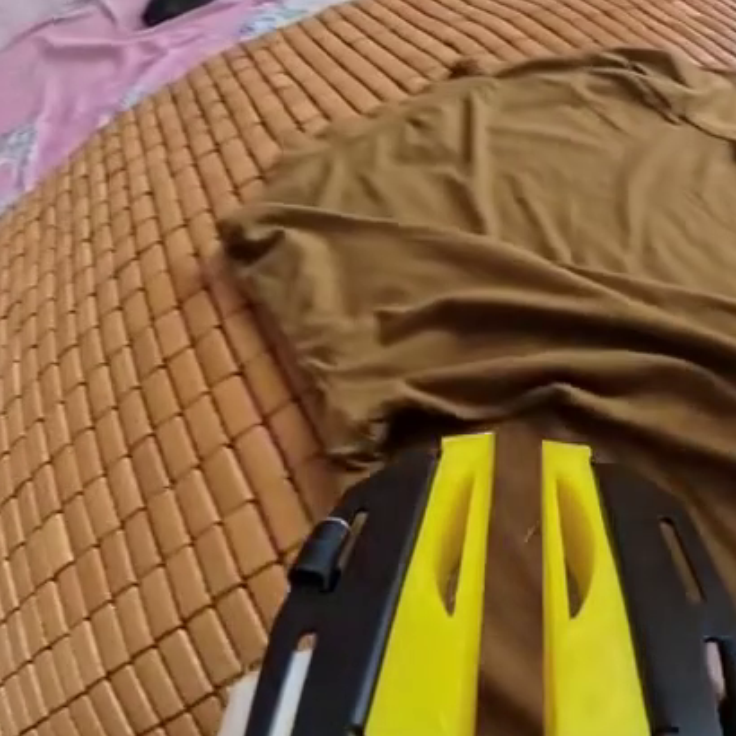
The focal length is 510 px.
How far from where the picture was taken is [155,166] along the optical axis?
0.536 m

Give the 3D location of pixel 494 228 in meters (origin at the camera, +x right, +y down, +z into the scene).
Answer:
(0.088, -0.104, 0.359)

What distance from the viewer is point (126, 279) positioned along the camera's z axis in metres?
0.457

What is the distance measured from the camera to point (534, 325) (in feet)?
1.036

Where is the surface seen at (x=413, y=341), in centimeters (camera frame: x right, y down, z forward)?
(2.9, -1.7, 33.2)

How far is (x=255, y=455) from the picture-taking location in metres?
0.334

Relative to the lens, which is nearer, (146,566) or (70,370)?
(146,566)

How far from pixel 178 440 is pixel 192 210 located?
227 mm

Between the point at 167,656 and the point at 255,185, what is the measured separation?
382 mm

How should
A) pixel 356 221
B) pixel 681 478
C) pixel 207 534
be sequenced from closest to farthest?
pixel 681 478 < pixel 207 534 < pixel 356 221

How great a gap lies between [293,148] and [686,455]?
425 millimetres

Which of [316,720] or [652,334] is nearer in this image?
[316,720]

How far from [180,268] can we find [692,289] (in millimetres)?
406

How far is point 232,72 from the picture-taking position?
1.937 feet

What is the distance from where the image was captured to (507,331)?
1.047 ft

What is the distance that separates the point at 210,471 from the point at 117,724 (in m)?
0.192

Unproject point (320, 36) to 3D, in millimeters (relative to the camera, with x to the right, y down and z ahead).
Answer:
(-85, -423, 594)

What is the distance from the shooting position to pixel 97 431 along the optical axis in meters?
0.389

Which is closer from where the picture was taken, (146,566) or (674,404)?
(674,404)

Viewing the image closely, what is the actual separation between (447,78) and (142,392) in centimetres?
39.8

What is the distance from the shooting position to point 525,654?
227 mm

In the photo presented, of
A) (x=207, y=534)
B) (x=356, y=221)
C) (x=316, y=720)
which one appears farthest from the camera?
(x=356, y=221)

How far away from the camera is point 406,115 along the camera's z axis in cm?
43.7
